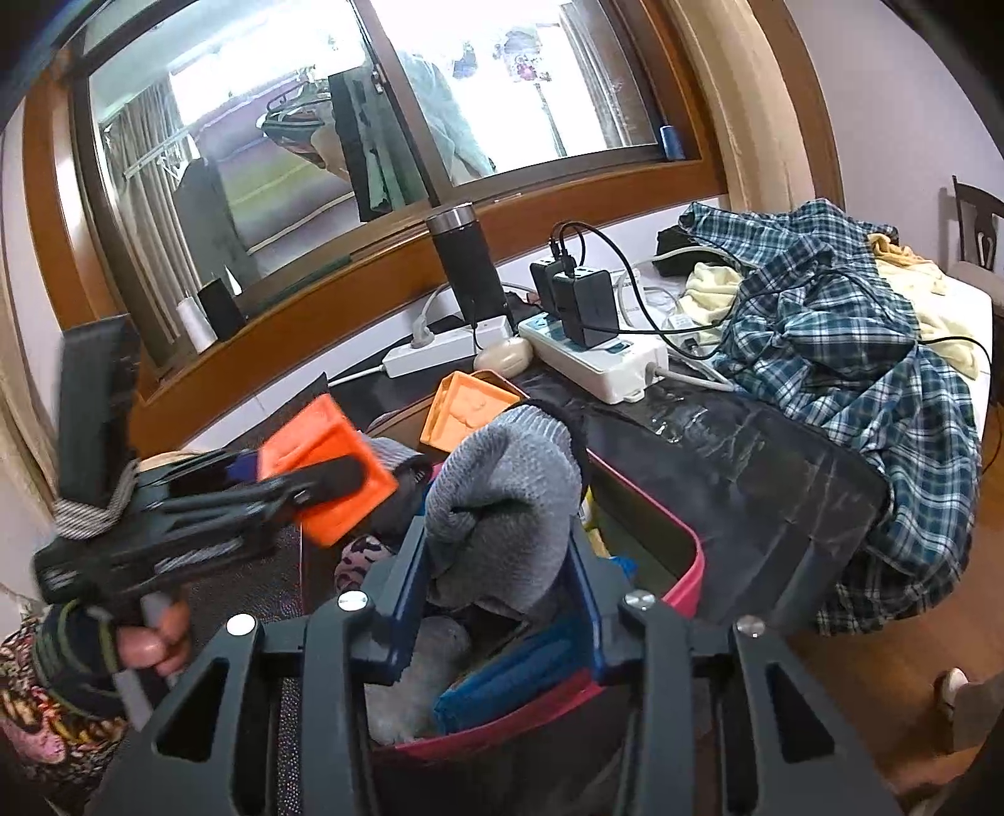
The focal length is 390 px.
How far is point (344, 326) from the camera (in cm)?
63.6
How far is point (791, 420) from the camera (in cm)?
22.7
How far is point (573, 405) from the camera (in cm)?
33.7
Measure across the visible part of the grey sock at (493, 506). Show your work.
Physical size ≈ 3.8 cm
Edge pixels: (430, 489), (569, 528)
Size in the image = √((569 - 430)² + (528 - 489)²) = 144 px
